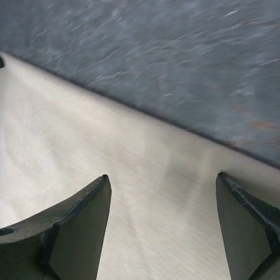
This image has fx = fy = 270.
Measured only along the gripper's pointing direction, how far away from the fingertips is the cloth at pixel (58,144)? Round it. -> About 8 centimetres.
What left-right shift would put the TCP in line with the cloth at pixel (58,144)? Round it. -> 10 centimetres to the left.
